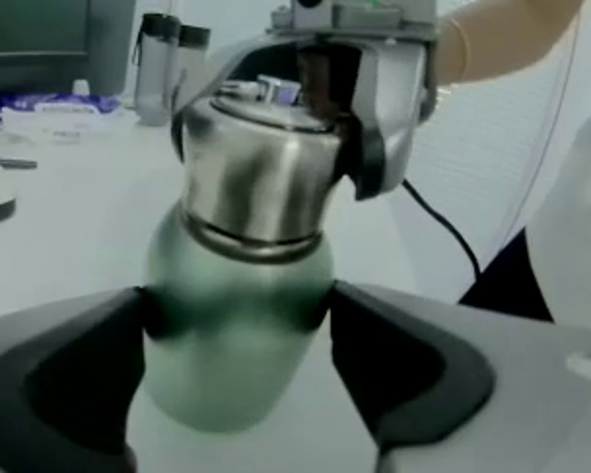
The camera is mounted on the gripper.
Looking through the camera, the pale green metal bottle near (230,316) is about 99 mm away.
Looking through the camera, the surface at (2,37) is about 160 mm away.
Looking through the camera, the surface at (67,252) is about 175 mm away.
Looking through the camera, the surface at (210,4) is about 616 mm away.
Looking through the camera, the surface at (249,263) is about 95 mm away.
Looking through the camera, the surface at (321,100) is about 159 mm away.
